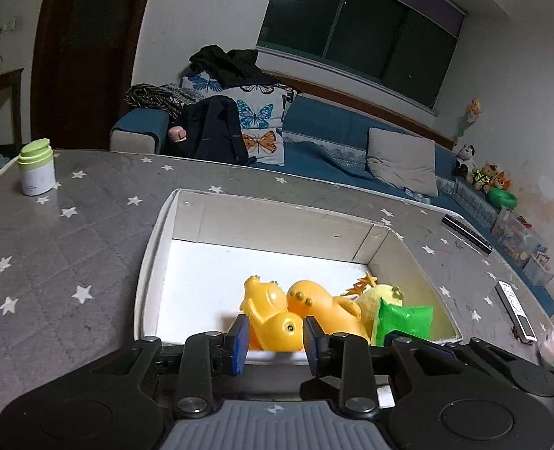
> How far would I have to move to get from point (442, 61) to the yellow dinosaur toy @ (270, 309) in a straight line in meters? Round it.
Estimated: 3.4 m.
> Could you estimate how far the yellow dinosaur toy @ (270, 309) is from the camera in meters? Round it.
The depth is 0.2 m.
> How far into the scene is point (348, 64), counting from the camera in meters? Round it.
It's about 2.4 m away.
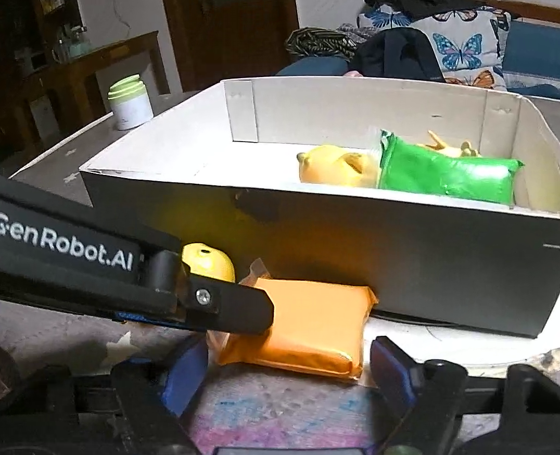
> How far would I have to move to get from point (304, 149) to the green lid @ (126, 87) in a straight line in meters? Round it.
Estimated: 0.3 m.
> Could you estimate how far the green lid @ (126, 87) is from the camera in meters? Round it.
The depth is 0.5 m.
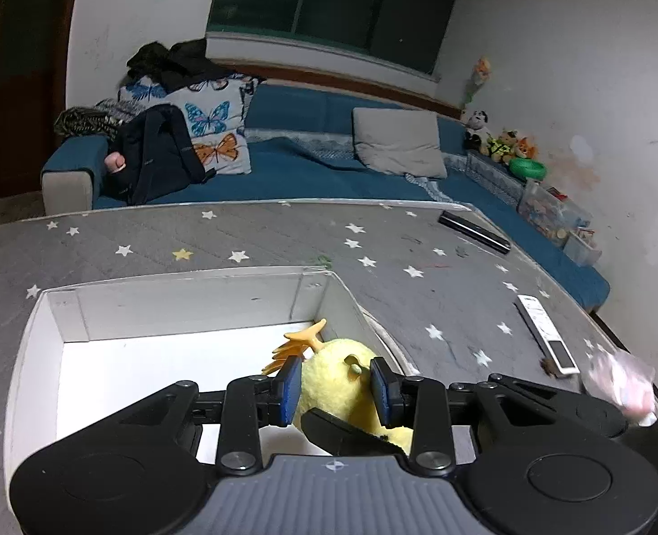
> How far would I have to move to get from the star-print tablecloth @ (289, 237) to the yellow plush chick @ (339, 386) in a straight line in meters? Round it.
Estimated: 0.4 m.
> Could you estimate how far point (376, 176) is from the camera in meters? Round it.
The depth is 1.8 m.
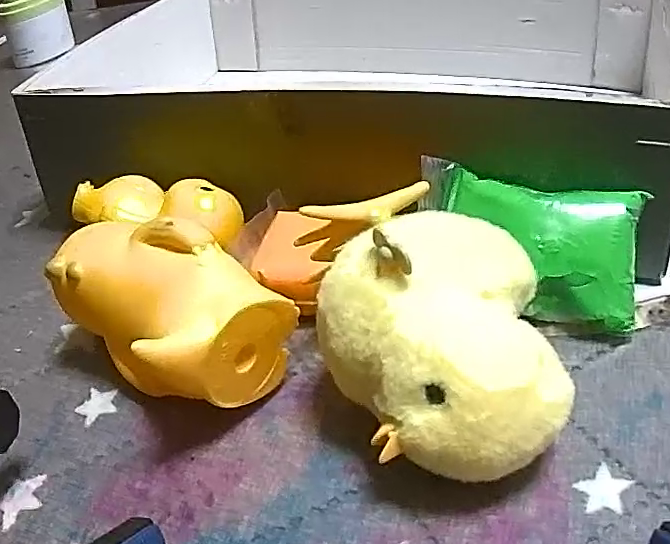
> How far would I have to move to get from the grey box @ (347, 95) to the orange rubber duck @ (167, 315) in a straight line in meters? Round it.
Estimated: 0.1 m.
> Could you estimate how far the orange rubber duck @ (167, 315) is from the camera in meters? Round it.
The depth is 0.2 m.
